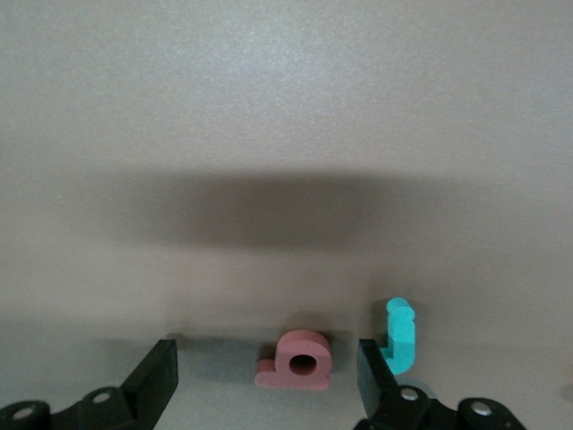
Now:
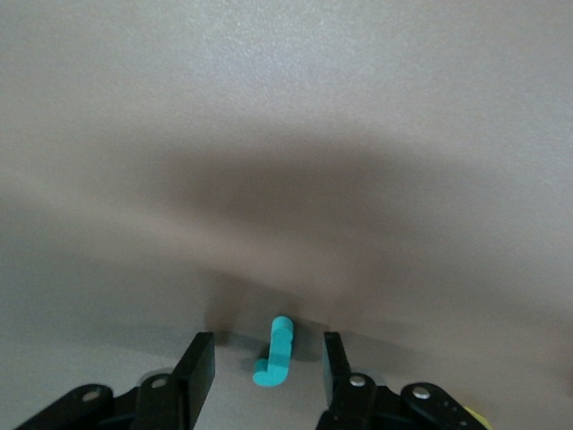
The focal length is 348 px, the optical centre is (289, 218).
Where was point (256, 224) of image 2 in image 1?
[356, 205]
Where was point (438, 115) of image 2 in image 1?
[518, 54]
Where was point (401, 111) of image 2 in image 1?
[481, 59]
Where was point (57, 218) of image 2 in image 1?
[159, 241]
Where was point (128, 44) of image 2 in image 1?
[209, 54]
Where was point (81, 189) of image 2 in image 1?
[179, 206]
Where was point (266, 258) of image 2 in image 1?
[371, 238]
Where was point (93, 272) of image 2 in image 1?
[200, 291]
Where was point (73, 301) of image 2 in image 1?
[183, 325]
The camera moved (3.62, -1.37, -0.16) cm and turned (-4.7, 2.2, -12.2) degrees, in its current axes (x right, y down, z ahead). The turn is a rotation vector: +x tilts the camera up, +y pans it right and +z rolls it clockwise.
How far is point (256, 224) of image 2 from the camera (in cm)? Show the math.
In image 1: (356, 205)
Lens distortion: small
Without the rotation = (356, 205) rotated by (4.7, -2.2, 12.2) degrees = (347, 190)
Shift in x = 347 − 256 = 91 px
Pixels from centre = 347 − 289 = 58 px
Depth = (focal length × move right − pixels from centre × move ahead) ÷ shift = (348 × 3.62 − 58 × (-0.16)) ÷ 91 = (1259.76 − (-9.28)) ÷ 91 = 1269.04 ÷ 91 = 13.9 cm
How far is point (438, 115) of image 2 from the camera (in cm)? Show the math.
In image 1: (518, 54)
Lens distortion: small
Without the rotation = (518, 54) rotated by (4.7, -2.2, 12.2) degrees = (540, 75)
Shift in x = 540 − 438 = 102 px
Pixels from centre = 540 − 289 = 251 px
Depth = (focal length × move right − pixels from centre × move ahead) ÷ shift = (348 × 3.62 − 251 × (-0.16)) ÷ 102 = (1259.76 − (-40.16)) ÷ 102 = 1299.92 ÷ 102 = 12.7 cm
